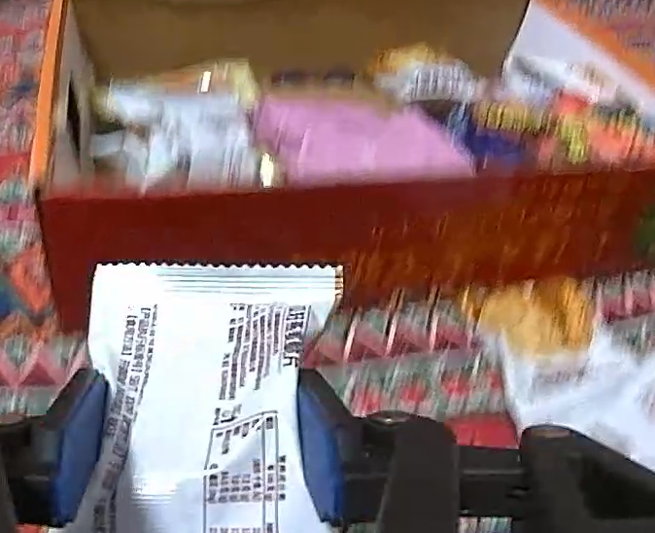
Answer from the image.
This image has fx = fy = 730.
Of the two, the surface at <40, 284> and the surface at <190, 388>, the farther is the surface at <40, 284>.
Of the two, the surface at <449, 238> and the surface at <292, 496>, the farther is the surface at <449, 238>.
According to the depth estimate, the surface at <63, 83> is 32 centimetres from the camera.
